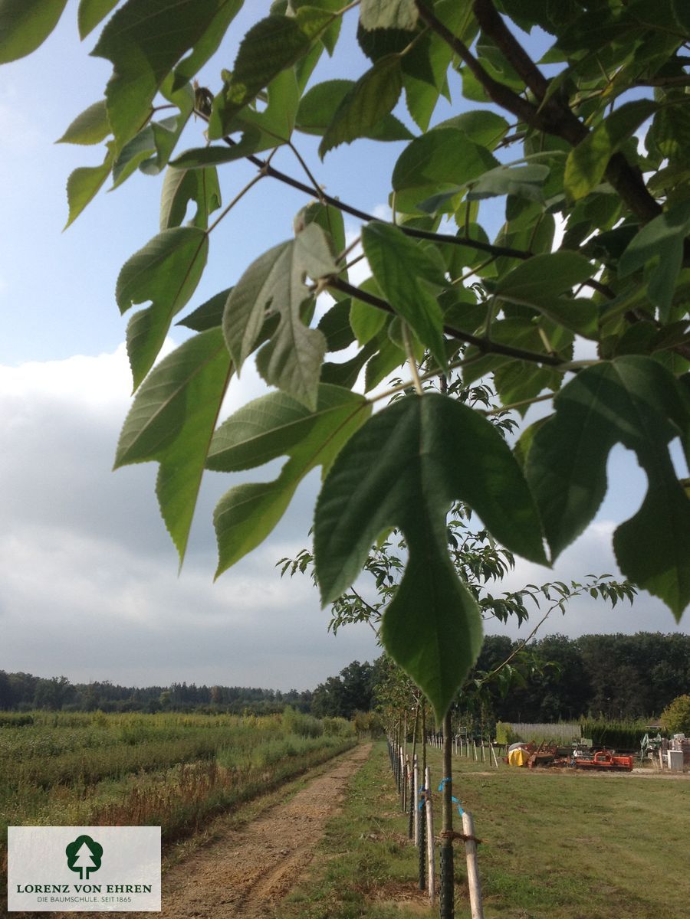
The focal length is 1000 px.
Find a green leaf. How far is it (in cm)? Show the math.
Location: (418, 505)
Opposite edges: (422, 397), (438, 717)
Span in the image = √((438 − 422)² + (717 − 397)²) = 320 px
Actual span ≈ 17.6 cm
Distance from the camera = focal length × actual span ÷ span in the image = 1000 × 17.6 ÷ 320 = 55.0 cm
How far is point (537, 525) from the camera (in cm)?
54.5
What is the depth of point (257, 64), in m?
0.56
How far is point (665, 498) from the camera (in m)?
0.55
